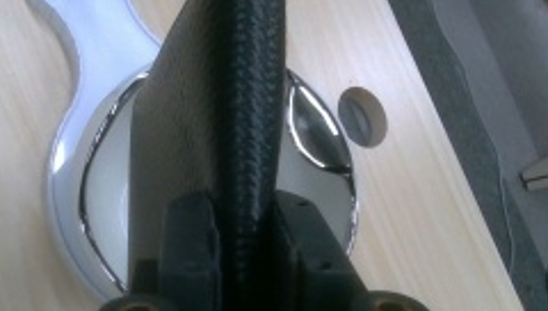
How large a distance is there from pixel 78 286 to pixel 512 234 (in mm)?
1565

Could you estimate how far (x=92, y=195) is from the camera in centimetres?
20.2

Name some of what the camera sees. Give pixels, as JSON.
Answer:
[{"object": "black wallet", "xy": [222, 97]}, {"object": "white tray", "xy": [74, 209]}]

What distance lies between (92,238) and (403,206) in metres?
0.28

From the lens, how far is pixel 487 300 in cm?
43.7

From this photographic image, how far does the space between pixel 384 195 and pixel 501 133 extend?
1.42m

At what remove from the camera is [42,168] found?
0.857 ft

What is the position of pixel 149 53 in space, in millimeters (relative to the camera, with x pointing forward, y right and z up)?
(304, -77, 63)

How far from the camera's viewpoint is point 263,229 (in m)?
0.09

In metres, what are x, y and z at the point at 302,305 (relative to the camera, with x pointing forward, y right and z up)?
(0.075, 0.004, -0.023)

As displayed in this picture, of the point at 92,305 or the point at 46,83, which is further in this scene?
the point at 46,83

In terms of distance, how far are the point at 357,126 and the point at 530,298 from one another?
1404 millimetres

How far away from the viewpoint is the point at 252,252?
91mm

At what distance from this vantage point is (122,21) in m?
0.30

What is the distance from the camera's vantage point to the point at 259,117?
0.304 ft

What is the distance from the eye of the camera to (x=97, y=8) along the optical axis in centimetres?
29.3

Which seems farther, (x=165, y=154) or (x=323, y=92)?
(x=323, y=92)

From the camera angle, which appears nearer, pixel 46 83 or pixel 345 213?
pixel 345 213
